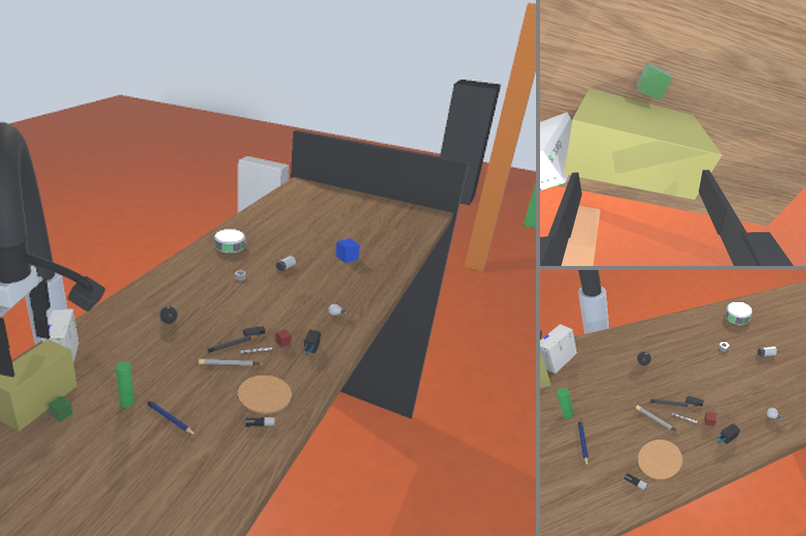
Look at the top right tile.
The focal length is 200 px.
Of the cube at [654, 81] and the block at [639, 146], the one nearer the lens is the block.
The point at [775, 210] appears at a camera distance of 38.8 centimeters.
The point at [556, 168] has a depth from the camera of 16.3 centimeters.
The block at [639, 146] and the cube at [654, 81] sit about 7.4 centimeters from each other.
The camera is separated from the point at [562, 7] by 17.4 centimeters.
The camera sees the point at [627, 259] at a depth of 194.3 centimeters.
